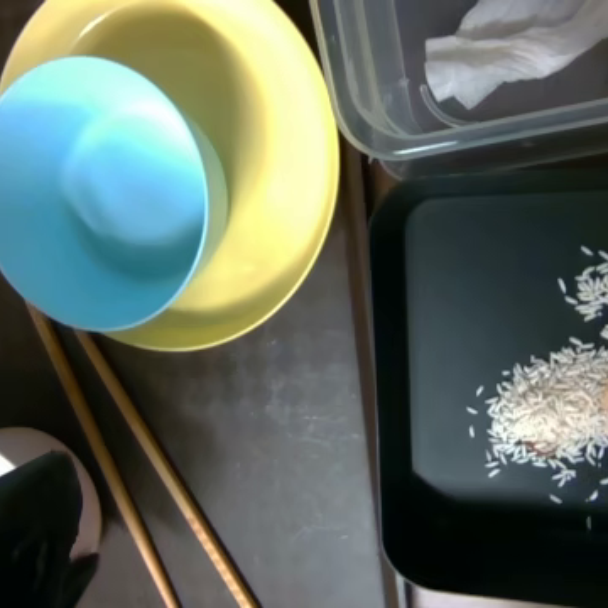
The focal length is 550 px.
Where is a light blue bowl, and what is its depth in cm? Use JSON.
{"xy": [98, 210], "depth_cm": 29.4}
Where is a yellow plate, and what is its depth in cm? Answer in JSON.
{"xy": [222, 51], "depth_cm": 26.3}
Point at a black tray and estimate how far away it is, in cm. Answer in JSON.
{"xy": [477, 237], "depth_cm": 25.2}
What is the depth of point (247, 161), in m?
0.270
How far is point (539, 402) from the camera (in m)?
0.254
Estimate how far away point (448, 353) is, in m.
0.266
